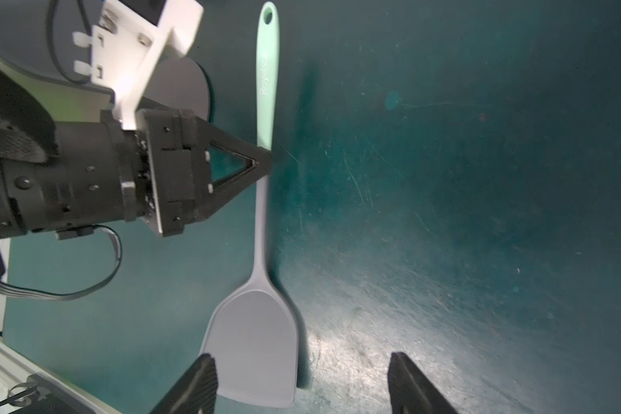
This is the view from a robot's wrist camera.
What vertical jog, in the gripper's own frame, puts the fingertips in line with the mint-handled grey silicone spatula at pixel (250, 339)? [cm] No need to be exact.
Shift 13 centimeters down.
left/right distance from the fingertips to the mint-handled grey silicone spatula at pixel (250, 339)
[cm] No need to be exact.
Should be 5 centimeters to the left.
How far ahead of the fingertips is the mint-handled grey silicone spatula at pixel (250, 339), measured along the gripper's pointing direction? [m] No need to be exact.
Something like 0.12 meters.
